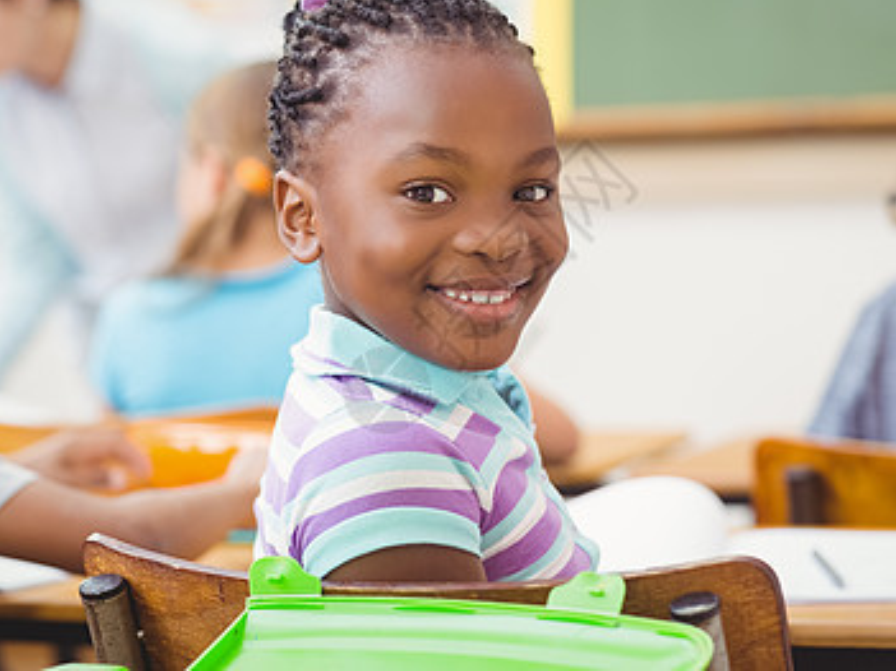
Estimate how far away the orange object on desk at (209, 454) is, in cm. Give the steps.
Opposite edges: (130, 435), (271, 435)
Real size ~ 9.3 cm
Size in the image = 271 - 130 = 141 px
Focal length ~ 2550 px
Distance = focal length * real size / size in the image = 2550 * 9.3 / 141 = 168.2 cm
